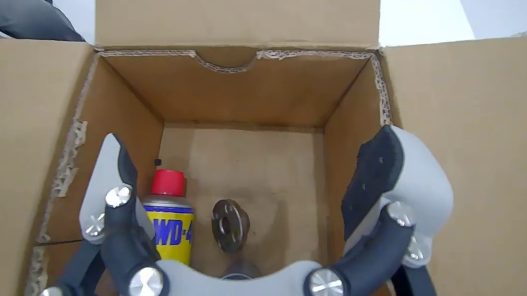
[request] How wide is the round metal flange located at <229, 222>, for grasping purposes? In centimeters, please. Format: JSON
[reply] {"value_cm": 4.1}
